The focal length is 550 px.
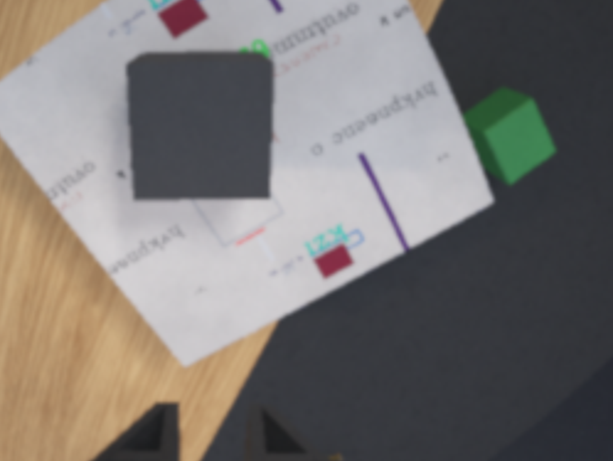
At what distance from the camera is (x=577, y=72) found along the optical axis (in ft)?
0.931

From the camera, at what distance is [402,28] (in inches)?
7.90

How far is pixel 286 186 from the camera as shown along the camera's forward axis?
0.715ft

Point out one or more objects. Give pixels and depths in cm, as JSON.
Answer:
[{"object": "cube", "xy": [200, 124], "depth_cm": 16.0}, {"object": "box", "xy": [336, 124], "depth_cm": 21.1}]

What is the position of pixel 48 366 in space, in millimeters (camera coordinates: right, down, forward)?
(-157, 81, 300)

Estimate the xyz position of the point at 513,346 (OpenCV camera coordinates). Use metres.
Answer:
(0.143, 0.074, 0.353)

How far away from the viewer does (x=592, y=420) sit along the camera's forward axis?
1.645 metres

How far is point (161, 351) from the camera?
0.309 metres

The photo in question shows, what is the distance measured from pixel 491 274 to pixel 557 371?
113 mm

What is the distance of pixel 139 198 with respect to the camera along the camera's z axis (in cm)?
16.5

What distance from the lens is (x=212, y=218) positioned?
21.8 centimetres

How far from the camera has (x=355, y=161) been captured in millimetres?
219
